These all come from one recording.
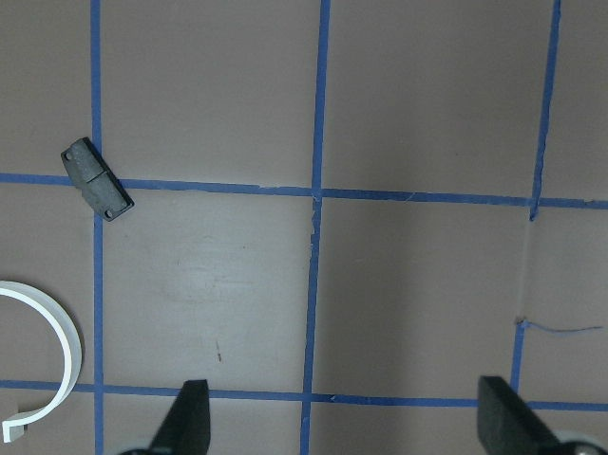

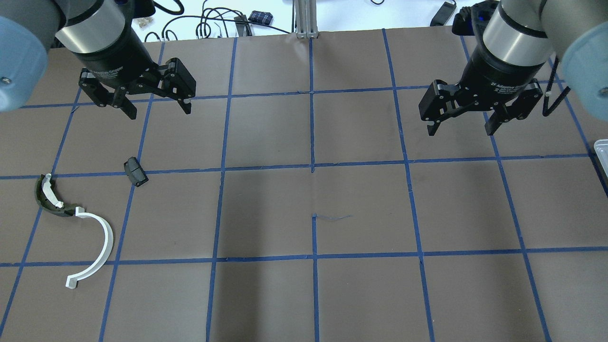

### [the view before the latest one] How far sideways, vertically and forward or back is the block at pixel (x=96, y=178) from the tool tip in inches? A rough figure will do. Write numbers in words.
nine inches left; three inches up; thirteen inches forward

